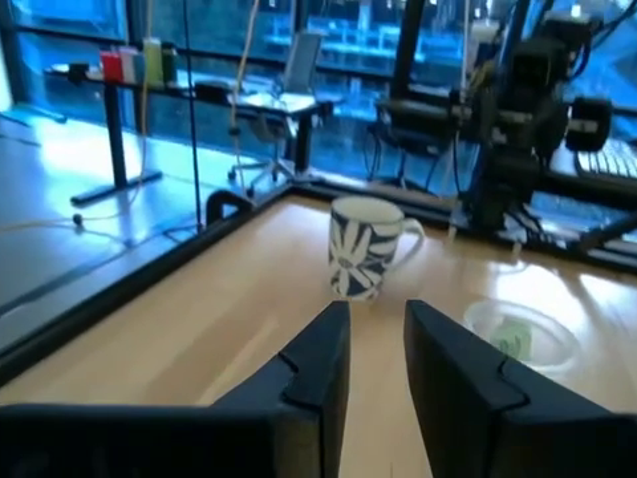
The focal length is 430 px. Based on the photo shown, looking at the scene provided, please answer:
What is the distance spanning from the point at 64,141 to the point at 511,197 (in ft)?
13.12

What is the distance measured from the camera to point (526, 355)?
0.44m

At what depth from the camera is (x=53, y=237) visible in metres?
2.26

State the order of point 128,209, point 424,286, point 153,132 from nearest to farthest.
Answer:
point 424,286 → point 128,209 → point 153,132

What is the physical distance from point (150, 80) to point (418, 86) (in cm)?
158.8

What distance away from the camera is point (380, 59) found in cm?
310.2

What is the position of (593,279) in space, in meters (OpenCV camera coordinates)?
(0.423, 0.062, 0.649)

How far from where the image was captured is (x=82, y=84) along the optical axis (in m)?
2.29

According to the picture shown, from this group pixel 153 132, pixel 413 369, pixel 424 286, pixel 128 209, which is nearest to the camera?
pixel 413 369

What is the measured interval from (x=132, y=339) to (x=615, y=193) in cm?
95.0

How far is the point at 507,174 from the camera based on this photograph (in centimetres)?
67.1

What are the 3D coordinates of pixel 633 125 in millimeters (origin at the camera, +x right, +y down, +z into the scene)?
(2086, -751, 2799)

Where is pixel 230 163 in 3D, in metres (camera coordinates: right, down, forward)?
(-0.687, -0.582, 3.356)

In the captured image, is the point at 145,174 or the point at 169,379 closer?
the point at 169,379

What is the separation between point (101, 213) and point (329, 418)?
282.0 centimetres

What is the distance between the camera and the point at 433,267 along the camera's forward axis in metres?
0.63

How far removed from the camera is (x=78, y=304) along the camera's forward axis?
0.44 meters

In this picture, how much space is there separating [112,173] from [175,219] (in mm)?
904

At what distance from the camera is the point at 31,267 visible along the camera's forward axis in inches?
78.17

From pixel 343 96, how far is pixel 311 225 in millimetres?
2784

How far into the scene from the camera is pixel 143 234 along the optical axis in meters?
2.40

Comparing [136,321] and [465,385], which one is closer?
[465,385]

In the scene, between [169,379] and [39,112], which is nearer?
[169,379]
